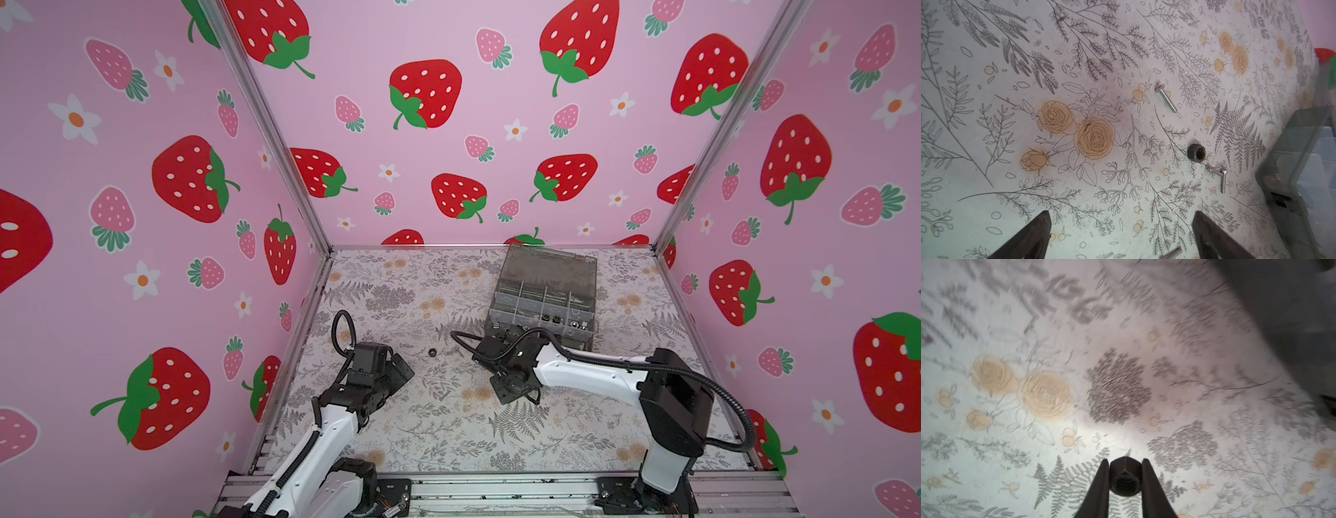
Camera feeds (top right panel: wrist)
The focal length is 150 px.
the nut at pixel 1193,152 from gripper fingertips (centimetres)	12.9
